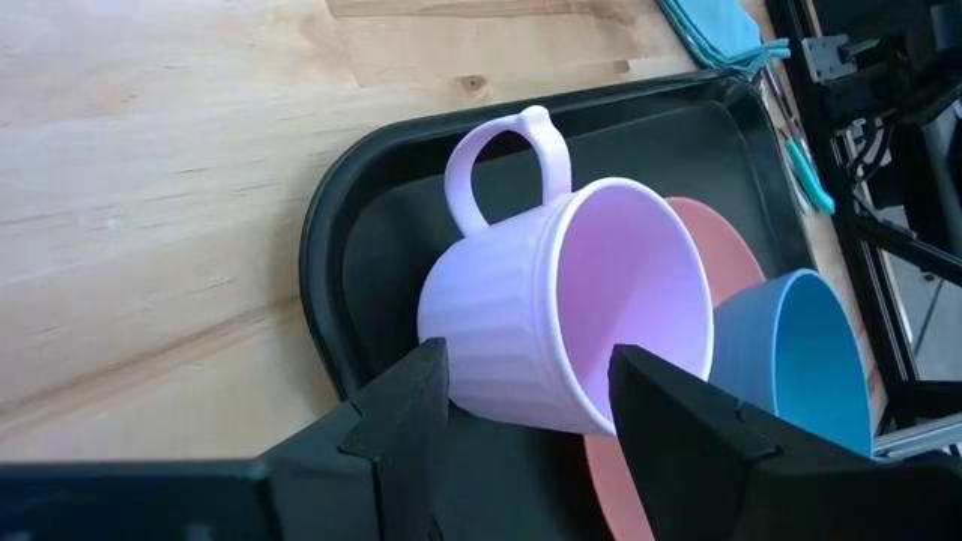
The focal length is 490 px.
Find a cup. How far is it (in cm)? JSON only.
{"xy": [526, 314], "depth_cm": 14.0}
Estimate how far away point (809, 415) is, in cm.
31.8
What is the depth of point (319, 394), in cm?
18.1
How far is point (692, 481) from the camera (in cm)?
7.1
